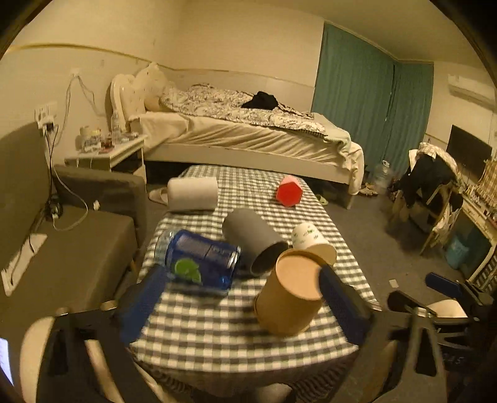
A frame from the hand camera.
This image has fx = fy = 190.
Moving the center of a region of interest from the brown paper cup at (287, 299) over to the paper roll, is the horizontal move to the left or right? Answer: left
Which way would a fan aimed from the white printed cup at (312, 240) at the blue bottle at (202, 255) push the air, left or right as seen by the camera? Answer: left
To touch the brown paper cup at (287, 299), would the camera have to travel farther than the paper roll is from it? Answer: no
When rendering a z-buffer whose values increase with distance from the camera, which has the larger value, the brown paper cup at (287, 299) or the paper roll? Answer: the paper roll
If the grey cup at (253, 238) and the red cup at (288, 191) were towed in a line straight toward the camera, would the red cup at (288, 191) be in front? Answer: no
If a cursor that belongs on the brown paper cup at (287, 299) sat on the paper roll instead, which way would it be off, right or left? Answer: left
